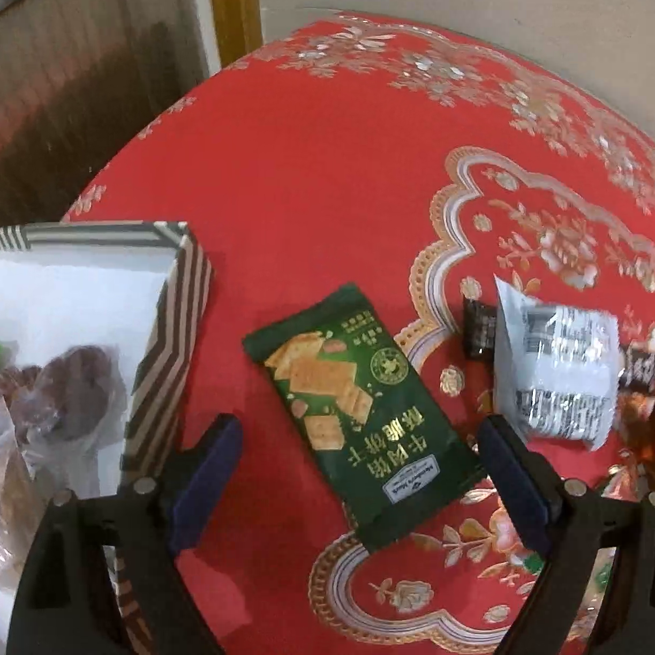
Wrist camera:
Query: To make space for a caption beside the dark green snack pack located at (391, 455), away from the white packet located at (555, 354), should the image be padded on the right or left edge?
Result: left
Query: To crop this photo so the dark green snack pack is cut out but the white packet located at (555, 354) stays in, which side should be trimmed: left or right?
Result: left
